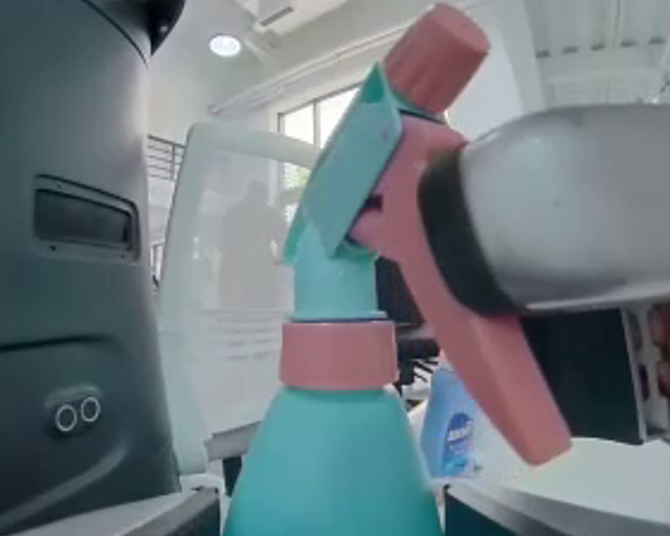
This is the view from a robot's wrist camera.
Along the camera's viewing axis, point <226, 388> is 0.54 m out.
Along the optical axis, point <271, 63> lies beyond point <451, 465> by 5.19 m.
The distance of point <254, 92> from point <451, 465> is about 6.25 m.
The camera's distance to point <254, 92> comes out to 5.57 m.
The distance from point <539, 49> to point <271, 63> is 4.25 m.
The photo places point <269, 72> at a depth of 5.49 m.
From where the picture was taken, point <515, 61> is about 2.36 m away.
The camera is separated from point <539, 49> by 2.45 m.
